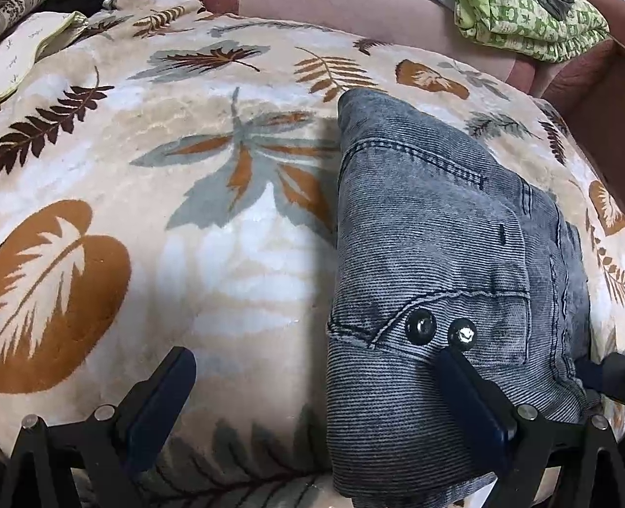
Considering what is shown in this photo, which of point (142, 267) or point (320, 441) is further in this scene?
point (142, 267)

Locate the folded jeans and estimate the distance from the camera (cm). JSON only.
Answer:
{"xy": [436, 272], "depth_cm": 11.3}

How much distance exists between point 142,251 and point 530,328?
0.197 m

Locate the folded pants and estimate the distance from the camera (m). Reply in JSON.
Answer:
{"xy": [431, 243], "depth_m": 0.118}

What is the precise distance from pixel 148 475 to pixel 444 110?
1.372ft

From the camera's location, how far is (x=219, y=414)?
108 mm

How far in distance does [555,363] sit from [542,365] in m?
0.014

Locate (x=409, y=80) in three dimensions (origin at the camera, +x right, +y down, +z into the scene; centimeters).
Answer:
(13.0, -23.7, 34.1)

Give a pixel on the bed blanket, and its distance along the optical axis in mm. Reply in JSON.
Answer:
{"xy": [217, 272], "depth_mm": 141}

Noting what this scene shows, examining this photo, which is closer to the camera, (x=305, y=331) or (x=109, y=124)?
(x=305, y=331)

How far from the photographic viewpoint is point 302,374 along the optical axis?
0.124 metres

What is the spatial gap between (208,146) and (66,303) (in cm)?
13.7

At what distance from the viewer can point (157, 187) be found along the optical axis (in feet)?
0.532

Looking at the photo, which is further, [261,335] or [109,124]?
[109,124]

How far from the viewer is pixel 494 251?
121mm

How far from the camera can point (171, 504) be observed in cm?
8.3

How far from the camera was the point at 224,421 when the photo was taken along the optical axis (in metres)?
0.107

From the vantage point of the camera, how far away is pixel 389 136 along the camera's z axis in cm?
15.2

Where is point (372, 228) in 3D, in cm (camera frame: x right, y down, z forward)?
(2.5, -1.1, 12.3)

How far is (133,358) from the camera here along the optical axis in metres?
0.109
